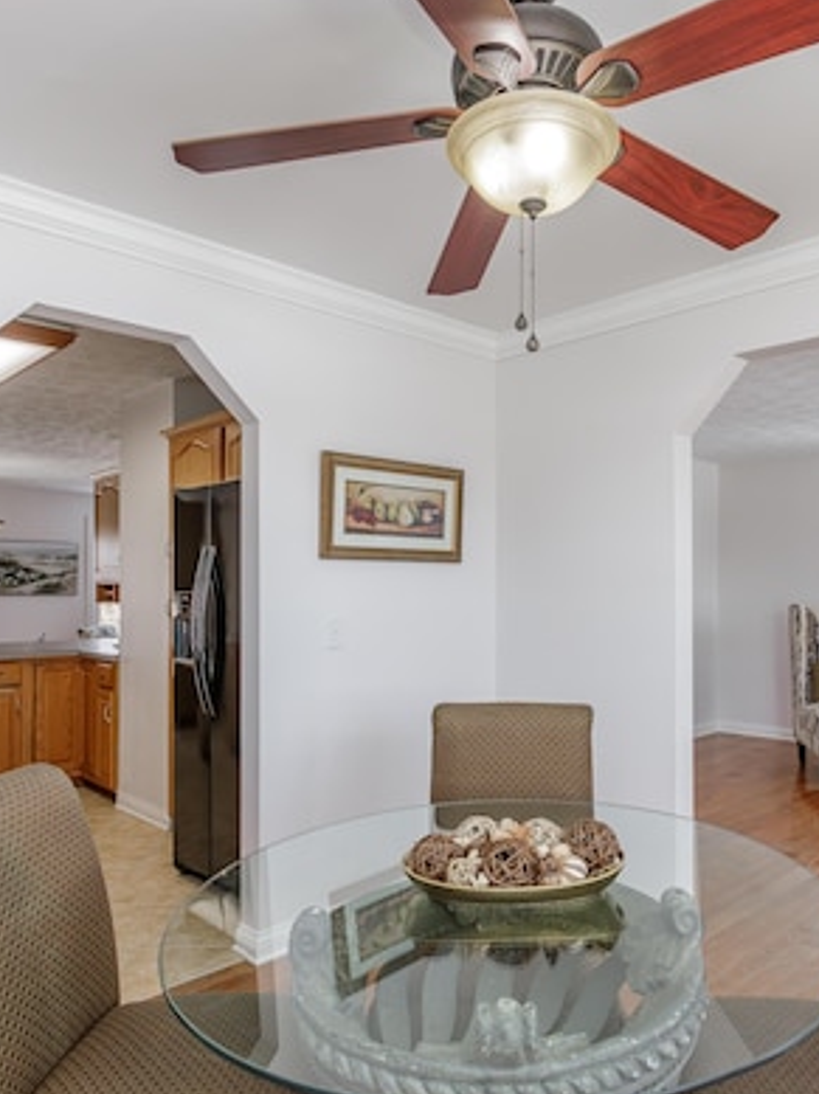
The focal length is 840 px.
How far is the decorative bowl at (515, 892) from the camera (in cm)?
144.6
